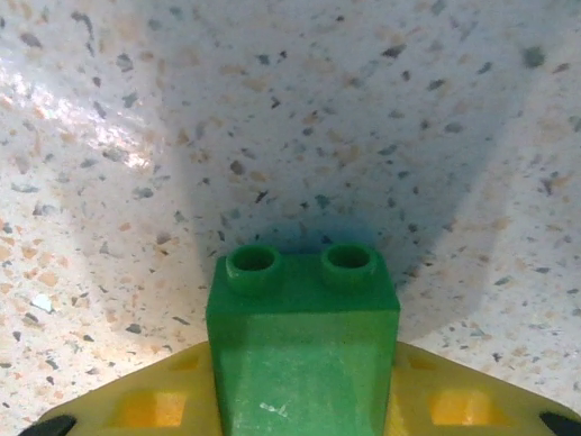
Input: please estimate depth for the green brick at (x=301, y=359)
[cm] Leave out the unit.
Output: 7.6
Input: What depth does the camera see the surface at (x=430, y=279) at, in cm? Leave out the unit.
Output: 8.9
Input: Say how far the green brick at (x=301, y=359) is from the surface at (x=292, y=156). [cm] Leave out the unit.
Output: 3.5
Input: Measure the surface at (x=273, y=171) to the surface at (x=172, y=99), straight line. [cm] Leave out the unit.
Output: 2.0
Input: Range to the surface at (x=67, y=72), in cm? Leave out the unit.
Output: 6.8
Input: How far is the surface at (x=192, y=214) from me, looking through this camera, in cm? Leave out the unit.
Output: 8.1
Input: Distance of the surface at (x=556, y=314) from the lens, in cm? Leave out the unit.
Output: 9.5
